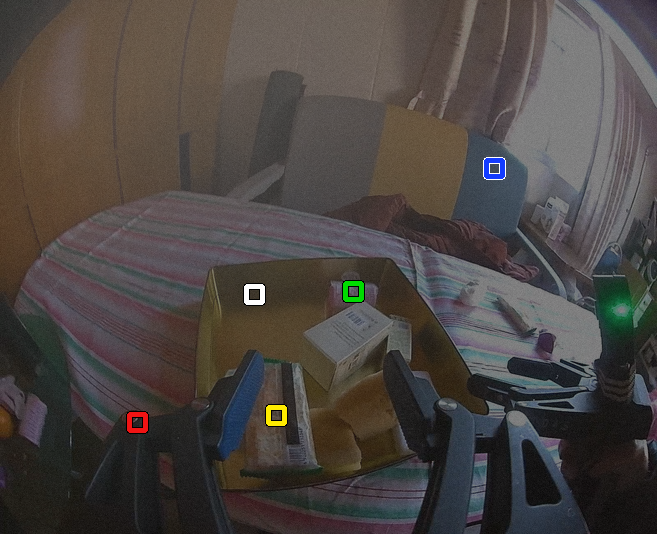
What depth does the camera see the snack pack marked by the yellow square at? The distance between the lens and the snack pack marked by the yellow square is 17.2 centimeters.
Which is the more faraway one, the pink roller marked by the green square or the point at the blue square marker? Of the pink roller marked by the green square and the point at the blue square marker, the more distant from the viewpoint is the point at the blue square marker.
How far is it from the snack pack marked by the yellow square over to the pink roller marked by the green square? Measured in 3D, the distance from the snack pack marked by the yellow square to the pink roller marked by the green square is 20.6 centimeters.
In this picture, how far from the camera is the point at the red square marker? Measured from the camera, the point at the red square marker is 5.8 centimeters away.
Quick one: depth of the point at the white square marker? From where the picture was taken, the point at the white square marker is about 35.9 centimeters away.
